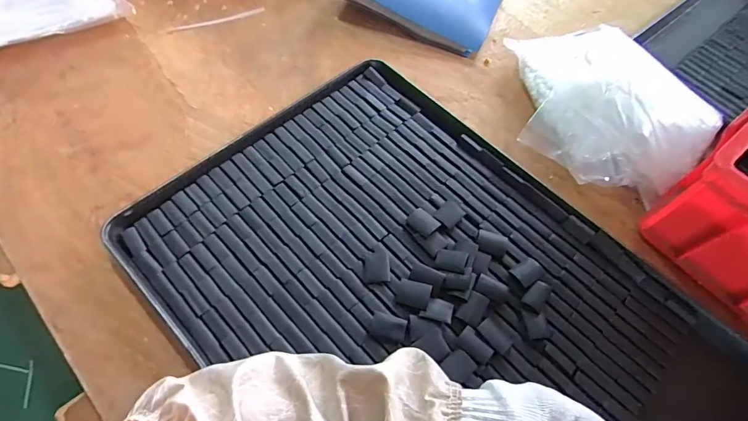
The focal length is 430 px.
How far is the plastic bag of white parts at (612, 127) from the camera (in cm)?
56.8
